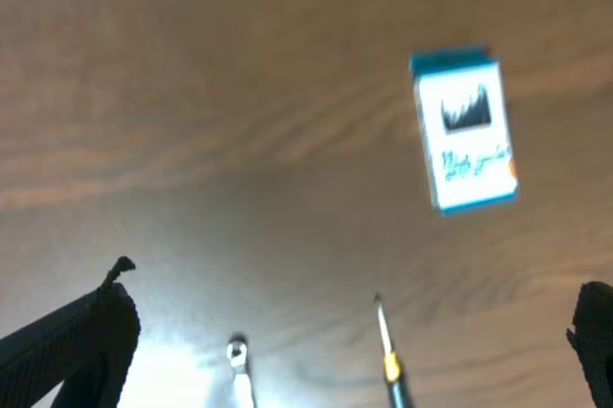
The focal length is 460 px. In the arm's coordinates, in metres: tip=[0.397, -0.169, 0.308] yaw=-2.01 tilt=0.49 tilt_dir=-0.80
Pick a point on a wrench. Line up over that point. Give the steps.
Wrench: at (237, 346)
Spot straight below the gripper: (285, 200)
Error right in the picture ≈ -0.042 m
Error up in the picture ≈ -0.130 m
Picture right, in the arm's axes = (cos(yaw), sin(yaw)) = (cos(-2.01), sin(-2.01)) = (-0.425, -0.905)
Picture up, in the arm's axes = (-sin(yaw), cos(yaw)) = (0.905, -0.425)
Move = error right · picture right + error up · picture up = -0.042 · (-0.425, -0.905) + (-0.130) · (0.905, -0.425) = (-0.100, 0.093) m
Goal = tip + move = (0.397, -0.169) + (-0.100, 0.093) = (0.297, -0.076) m
Distance to move = √((-0.100)² + 0.093²) = 0.137 m
Lined up before moving (within 0.02 m)? 0.137 ≥ 0.02, so no
